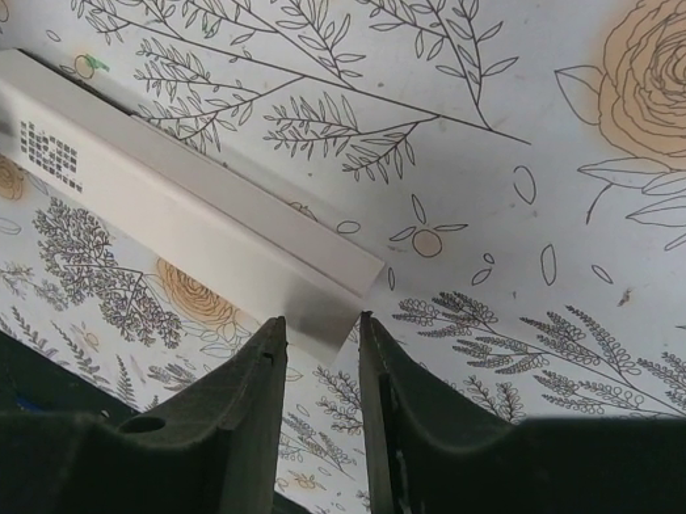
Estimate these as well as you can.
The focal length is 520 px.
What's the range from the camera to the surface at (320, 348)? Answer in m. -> The depth is 0.155 m.
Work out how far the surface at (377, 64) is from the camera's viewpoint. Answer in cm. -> It's about 13.7 cm away.
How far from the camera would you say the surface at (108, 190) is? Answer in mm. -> Maybe 161 mm.
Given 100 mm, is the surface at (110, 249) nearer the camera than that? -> Nope.
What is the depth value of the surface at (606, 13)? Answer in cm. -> About 11.3 cm.
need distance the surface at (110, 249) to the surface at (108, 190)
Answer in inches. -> 2.5 in or so.
